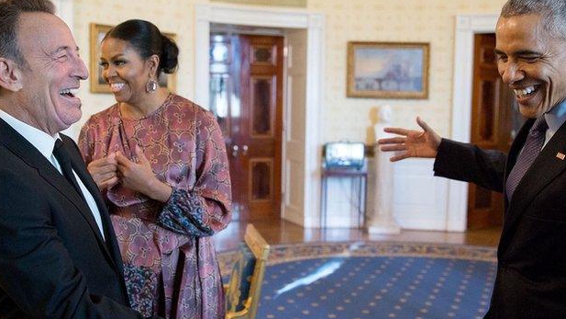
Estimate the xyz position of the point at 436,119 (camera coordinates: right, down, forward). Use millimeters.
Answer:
(2113, -554, 8673)

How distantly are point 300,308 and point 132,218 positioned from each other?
3030 millimetres

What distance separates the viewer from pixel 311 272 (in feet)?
20.7

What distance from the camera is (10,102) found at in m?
1.40

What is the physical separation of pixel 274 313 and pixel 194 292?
270cm

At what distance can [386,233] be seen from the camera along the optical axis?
835cm

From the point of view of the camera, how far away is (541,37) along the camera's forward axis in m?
1.60

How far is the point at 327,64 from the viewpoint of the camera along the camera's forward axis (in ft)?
28.4

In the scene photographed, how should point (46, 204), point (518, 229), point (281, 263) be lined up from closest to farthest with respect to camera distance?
point (46, 204) → point (518, 229) → point (281, 263)

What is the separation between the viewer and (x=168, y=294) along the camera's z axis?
2374 millimetres

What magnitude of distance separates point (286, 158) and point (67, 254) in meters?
8.00

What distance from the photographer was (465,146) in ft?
7.68

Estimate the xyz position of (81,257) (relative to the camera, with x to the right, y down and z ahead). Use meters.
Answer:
(-0.45, 0.22, 1.39)

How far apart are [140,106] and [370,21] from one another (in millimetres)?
6666

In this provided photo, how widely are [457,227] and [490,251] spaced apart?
1.28 m

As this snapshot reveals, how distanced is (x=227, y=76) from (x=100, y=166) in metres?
7.02

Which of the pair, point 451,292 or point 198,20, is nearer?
point 451,292

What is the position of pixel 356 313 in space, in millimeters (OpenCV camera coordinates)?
(588, 1238, 4985)

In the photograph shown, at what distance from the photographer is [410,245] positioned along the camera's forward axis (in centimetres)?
751

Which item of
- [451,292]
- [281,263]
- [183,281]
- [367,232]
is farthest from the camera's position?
[367,232]

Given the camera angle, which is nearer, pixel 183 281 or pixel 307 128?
pixel 183 281

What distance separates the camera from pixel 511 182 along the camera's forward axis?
1889 millimetres
